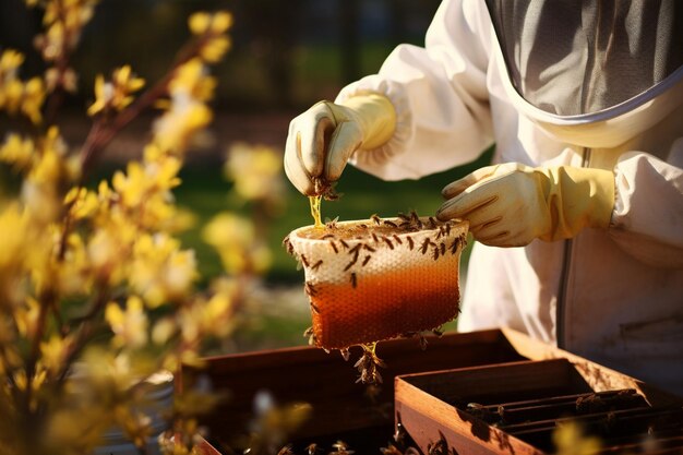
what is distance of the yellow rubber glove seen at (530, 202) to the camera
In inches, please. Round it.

62 in

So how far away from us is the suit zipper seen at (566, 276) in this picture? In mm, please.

1730 mm

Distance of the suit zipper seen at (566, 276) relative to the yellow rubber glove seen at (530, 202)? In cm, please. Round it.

19 cm

